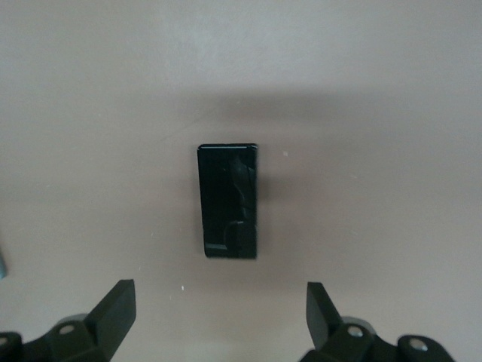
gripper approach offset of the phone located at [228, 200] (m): 0.204
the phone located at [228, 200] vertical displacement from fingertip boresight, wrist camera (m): 0.014 up
